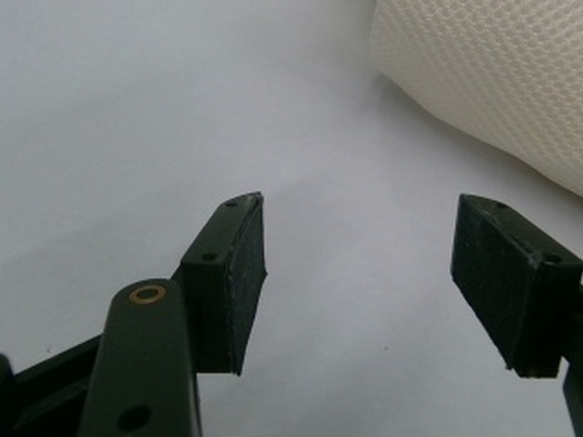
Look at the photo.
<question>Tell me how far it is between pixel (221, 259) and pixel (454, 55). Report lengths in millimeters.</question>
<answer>139</answer>
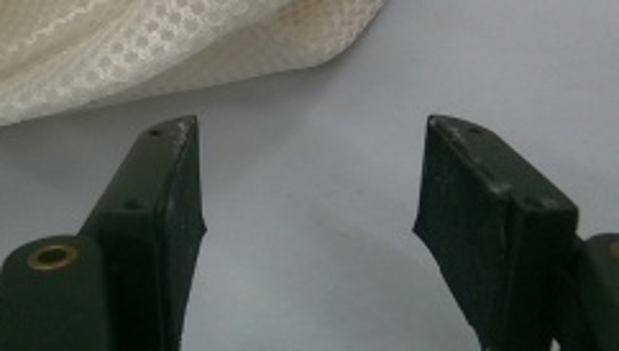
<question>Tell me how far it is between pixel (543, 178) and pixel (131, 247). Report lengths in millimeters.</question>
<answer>57</answer>
